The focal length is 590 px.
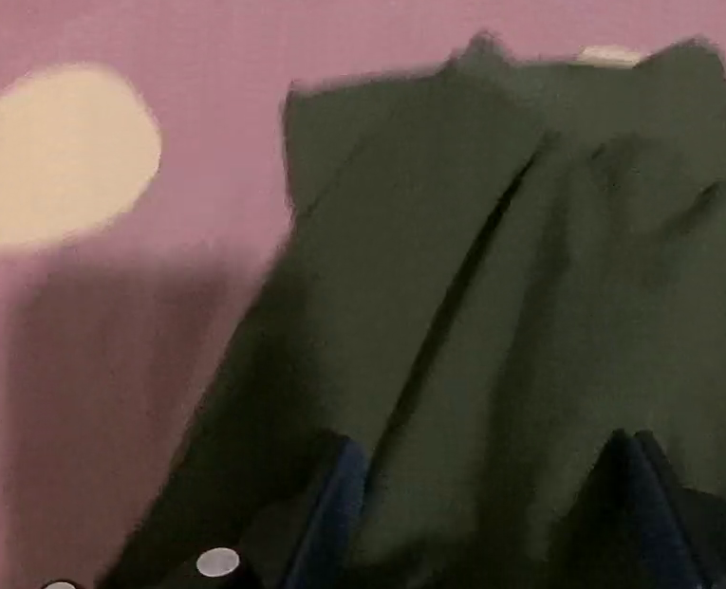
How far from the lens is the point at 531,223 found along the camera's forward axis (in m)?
0.162

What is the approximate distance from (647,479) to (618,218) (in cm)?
9.1

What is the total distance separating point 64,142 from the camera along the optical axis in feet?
0.641

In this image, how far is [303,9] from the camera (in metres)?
0.253

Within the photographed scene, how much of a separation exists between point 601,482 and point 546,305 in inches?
1.87

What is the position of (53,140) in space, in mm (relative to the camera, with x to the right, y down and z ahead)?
(-120, -56, 195)

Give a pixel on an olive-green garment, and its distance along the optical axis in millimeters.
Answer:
(631,312), 139 millimeters

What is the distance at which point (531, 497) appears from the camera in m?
0.117

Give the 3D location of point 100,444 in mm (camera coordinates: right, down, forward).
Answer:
(-70, 38, 140)

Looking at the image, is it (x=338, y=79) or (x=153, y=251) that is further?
(x=338, y=79)

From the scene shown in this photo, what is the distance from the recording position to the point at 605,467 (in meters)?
0.118

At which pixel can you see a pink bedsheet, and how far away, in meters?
(14, 388), 0.144 meters

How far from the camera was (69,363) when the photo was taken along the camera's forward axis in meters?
0.151

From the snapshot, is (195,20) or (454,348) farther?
(195,20)

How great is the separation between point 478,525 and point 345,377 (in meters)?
0.046

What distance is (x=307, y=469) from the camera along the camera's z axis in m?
0.125

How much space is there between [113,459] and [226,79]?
0.150 meters

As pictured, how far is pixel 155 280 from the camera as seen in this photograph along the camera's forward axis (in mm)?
168

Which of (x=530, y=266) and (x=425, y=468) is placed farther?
(x=530, y=266)
